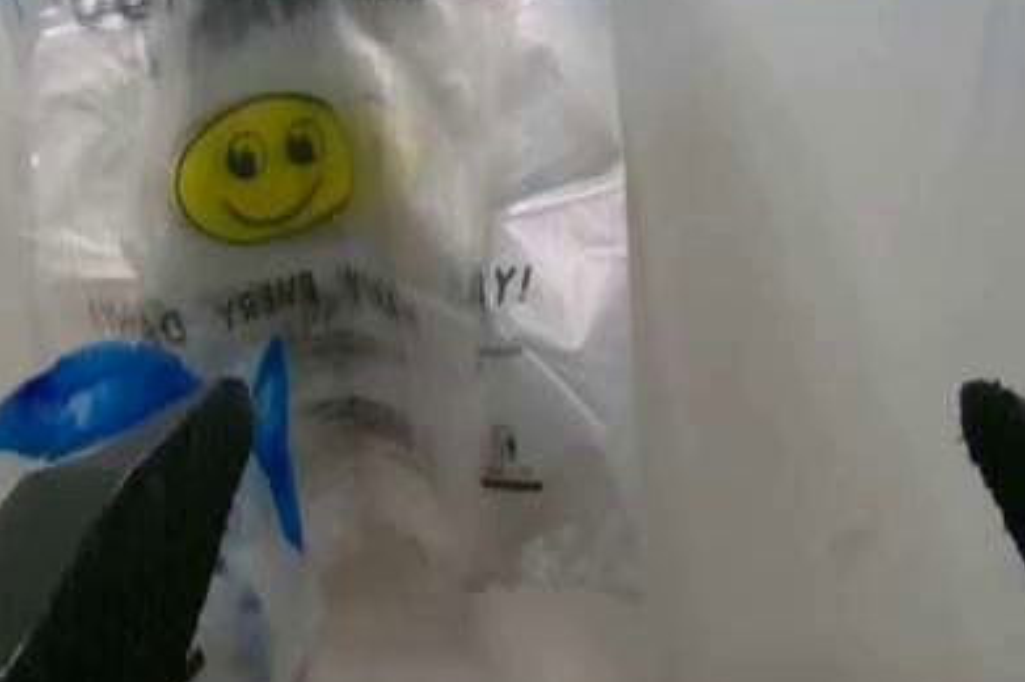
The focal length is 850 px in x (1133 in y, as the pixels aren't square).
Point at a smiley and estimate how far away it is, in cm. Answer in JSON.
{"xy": [263, 174], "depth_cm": 46.7}
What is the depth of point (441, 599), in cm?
59.6
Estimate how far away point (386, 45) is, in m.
0.433
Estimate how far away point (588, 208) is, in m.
0.395
